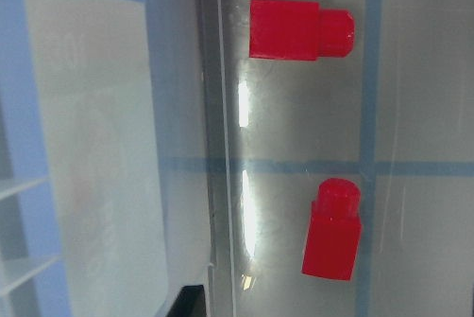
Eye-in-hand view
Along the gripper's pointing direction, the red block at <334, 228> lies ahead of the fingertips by 9.7 cm.
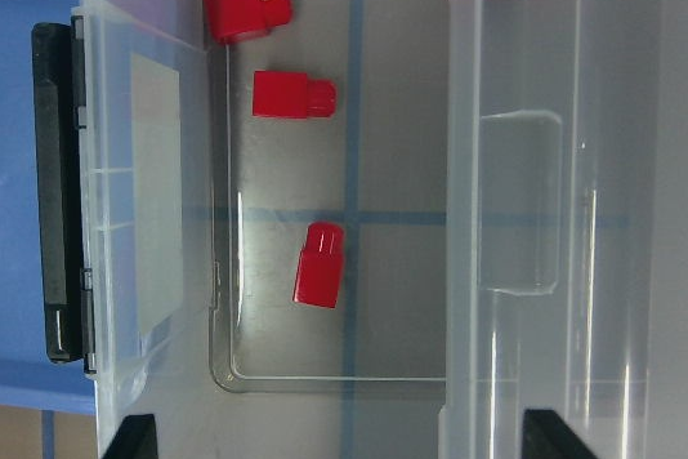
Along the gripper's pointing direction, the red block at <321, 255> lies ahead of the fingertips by 25.6 cm.
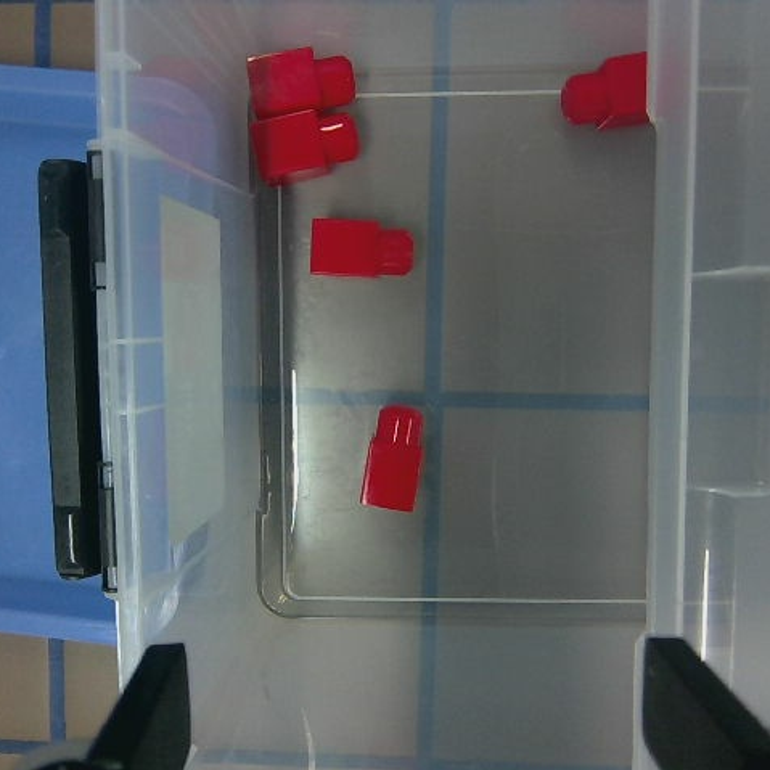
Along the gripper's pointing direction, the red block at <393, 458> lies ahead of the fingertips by 25.6 cm.
